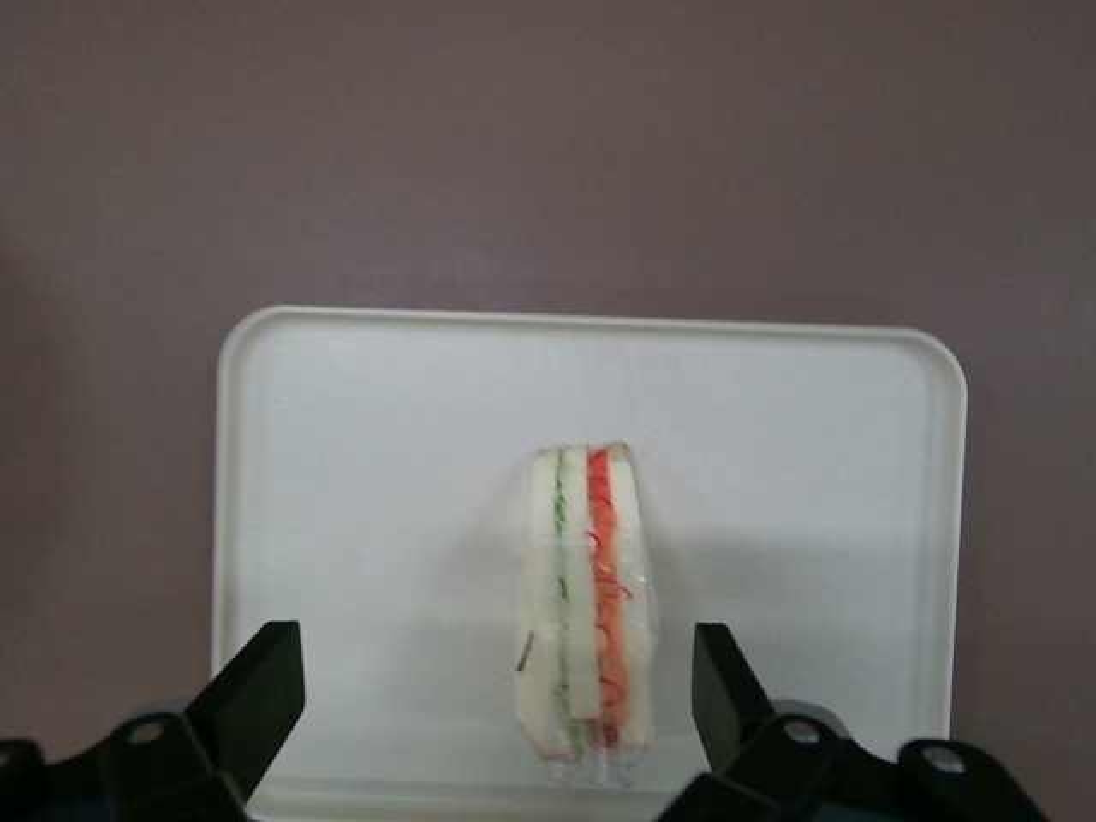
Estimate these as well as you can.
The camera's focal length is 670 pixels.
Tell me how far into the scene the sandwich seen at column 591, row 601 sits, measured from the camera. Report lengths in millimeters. about 304 mm
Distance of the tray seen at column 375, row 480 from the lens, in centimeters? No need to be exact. about 34 cm
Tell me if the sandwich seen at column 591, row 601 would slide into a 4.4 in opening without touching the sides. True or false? true
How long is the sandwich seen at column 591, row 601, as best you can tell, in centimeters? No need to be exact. about 14 cm
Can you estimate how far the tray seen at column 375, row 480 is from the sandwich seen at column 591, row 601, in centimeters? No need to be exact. about 13 cm
